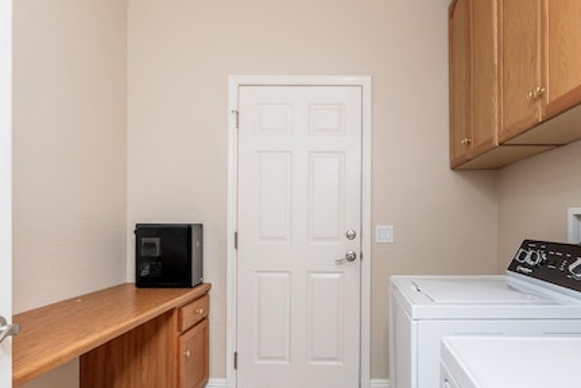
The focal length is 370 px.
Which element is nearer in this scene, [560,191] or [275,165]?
[560,191]

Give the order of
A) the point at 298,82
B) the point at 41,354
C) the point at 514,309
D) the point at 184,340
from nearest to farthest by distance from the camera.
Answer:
the point at 514,309, the point at 41,354, the point at 184,340, the point at 298,82

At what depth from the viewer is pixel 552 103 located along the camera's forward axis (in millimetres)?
1091

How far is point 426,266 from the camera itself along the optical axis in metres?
2.33

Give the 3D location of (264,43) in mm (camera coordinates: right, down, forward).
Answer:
(-145, -997, 2581)

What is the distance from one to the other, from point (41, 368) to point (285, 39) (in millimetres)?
2185

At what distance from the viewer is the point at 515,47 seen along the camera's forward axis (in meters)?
1.34

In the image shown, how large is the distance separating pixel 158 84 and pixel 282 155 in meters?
0.95

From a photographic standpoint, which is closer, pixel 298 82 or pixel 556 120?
pixel 556 120

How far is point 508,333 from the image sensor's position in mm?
1081

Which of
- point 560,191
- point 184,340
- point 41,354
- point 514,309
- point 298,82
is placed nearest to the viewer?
point 514,309

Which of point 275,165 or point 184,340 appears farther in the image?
point 275,165

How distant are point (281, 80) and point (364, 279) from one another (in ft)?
4.73

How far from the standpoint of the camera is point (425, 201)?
236 cm

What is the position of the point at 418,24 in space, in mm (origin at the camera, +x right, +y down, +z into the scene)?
(870, -1128, 2425)

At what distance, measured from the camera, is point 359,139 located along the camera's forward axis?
2449mm

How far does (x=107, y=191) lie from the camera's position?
244 centimetres

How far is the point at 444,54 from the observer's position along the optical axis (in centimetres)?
239

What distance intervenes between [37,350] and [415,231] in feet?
6.53

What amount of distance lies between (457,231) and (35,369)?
2209 mm

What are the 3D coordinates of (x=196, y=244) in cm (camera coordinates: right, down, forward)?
(-57, 33, 242)

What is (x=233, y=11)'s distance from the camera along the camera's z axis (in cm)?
262

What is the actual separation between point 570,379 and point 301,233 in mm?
1928
